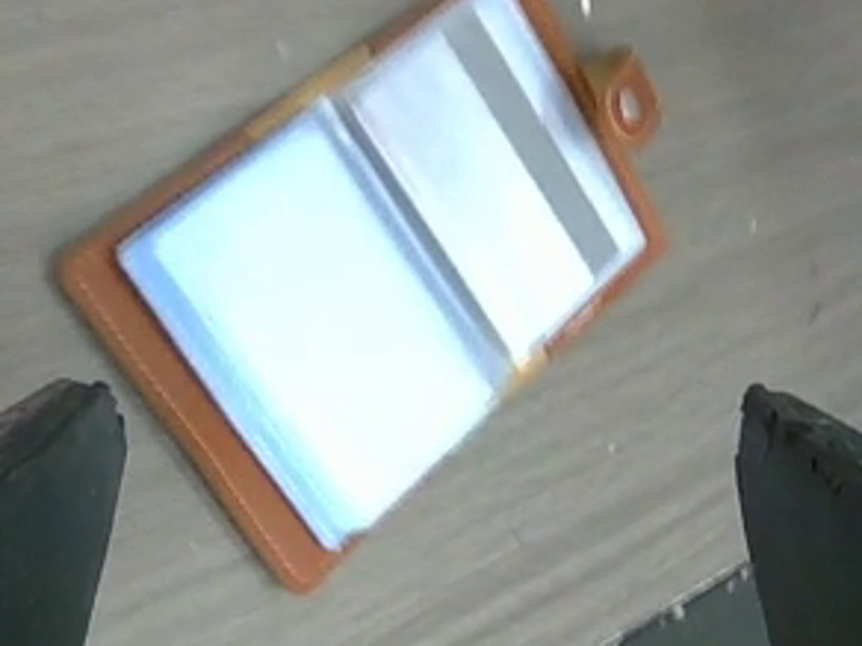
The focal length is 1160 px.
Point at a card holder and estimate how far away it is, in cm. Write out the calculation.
Location: (320, 299)
Edge pixels: (289, 94), (509, 390)
Apparent size = √((509 − 289)² + (390 − 94)²) = 369 px
Actual size ≈ 10.0 cm
Distance = focal length × actual size ÷ apparent size = 1160 × 10.0 ÷ 369 = 31.4 cm
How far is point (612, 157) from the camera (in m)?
0.342
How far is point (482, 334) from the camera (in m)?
0.317
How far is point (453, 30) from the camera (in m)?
0.314
